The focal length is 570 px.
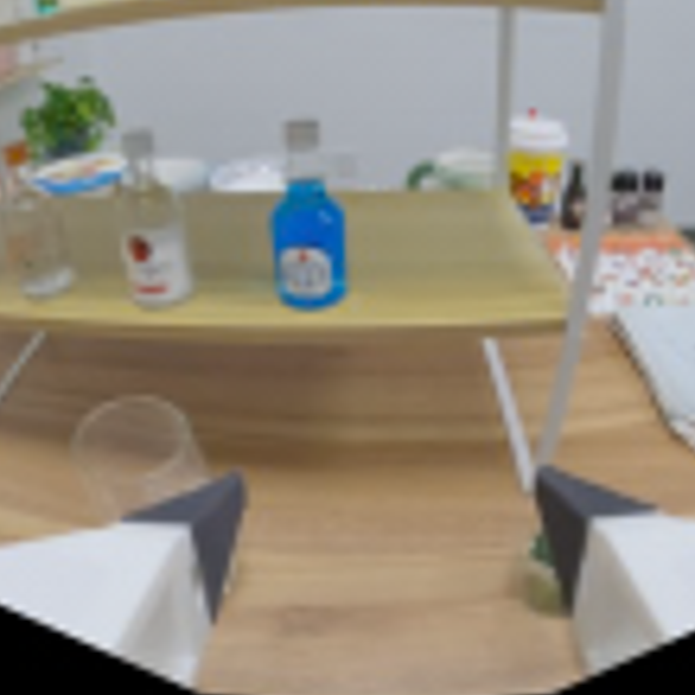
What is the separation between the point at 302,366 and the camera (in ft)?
1.702

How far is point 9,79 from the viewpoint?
1200 mm

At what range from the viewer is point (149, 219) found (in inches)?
10.85

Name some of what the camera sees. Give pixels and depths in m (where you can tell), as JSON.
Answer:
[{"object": "two-level shelf", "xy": [411, 264], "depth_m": 0.342}, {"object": "red label", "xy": [149, 232], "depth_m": 0.278}, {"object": "wooden table", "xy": [379, 564], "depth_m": 0.350}, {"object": "clear plastic cup", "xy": [137, 443]}, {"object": "round blue bottle", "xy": [309, 251], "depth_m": 0.283}]

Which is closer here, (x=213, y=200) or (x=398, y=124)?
(x=213, y=200)

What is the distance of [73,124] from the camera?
1.318 metres

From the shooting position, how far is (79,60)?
1813 millimetres

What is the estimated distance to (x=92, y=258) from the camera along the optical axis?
36.2cm

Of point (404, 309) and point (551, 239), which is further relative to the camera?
point (551, 239)

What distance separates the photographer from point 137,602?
0.077 m

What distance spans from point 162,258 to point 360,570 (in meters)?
0.228

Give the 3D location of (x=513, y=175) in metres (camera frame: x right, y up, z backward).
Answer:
(0.221, 0.222, -0.690)

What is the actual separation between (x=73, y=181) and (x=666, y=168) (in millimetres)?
2291

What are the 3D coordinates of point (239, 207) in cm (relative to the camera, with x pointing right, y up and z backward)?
(-8.7, 10.9, -42.8)

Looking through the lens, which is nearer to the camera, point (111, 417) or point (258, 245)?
point (111, 417)

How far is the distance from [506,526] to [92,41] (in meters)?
2.238

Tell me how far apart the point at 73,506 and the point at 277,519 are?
15.8 centimetres

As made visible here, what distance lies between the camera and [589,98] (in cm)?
187.4
